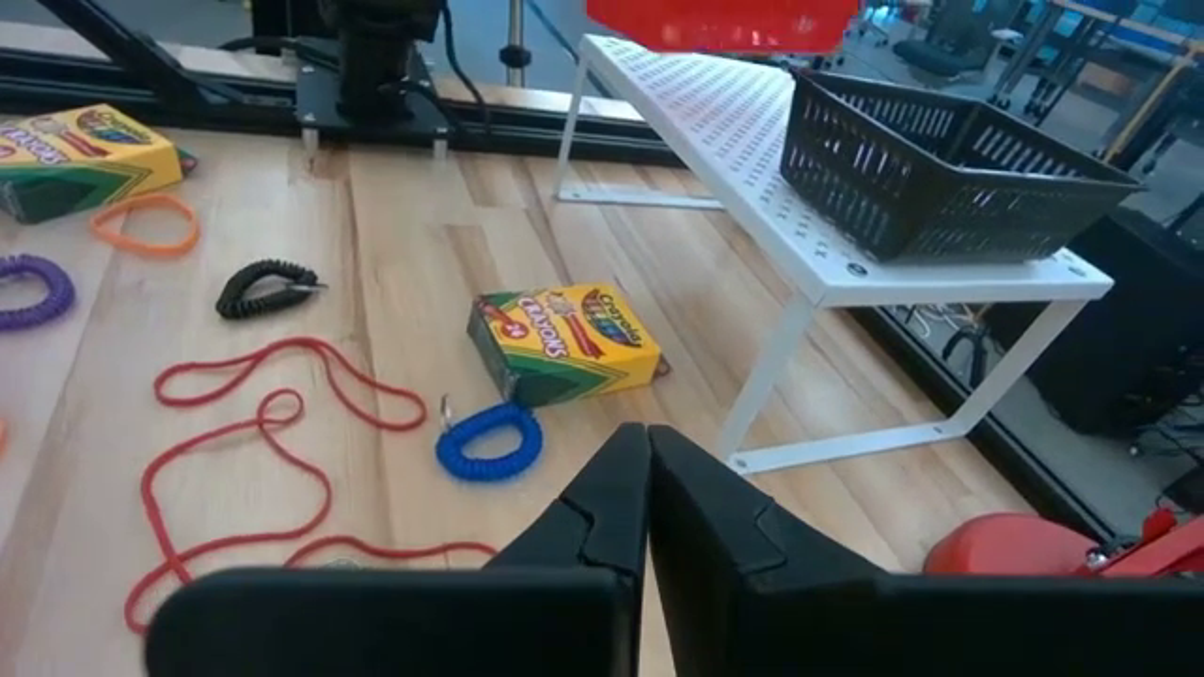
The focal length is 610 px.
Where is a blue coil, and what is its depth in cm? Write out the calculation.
Location: (499, 469)
Edge pixels: (447, 469), (538, 423)
Apparent span = sqrt((538 - 447)**2 + (469 - 423)**2) = 102 px
True span ~ 5.4 cm
Depth = focal length * true span / apparent span = 610 * 5.4 / 102 = 32.3 cm
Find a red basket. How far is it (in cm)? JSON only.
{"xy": [813, 34], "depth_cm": 41.4}
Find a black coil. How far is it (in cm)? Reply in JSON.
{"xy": [236, 307], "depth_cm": 34.1}
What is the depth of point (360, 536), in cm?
26.6
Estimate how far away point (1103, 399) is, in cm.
195.2
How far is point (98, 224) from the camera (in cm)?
37.3
